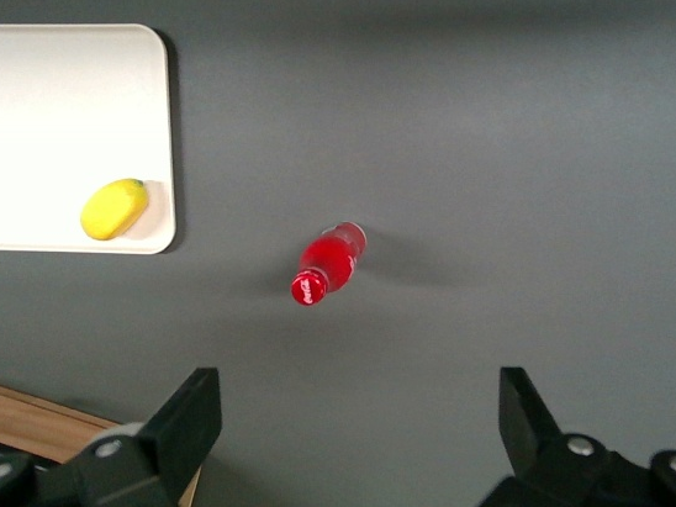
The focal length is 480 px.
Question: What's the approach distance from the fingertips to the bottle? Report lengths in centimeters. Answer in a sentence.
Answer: The axial distance from the jaws to the bottle is 27.8cm.

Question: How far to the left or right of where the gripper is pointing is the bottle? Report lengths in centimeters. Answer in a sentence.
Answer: Relative to the jaws, the side-to-side position of the bottle is 4.3cm to the left.

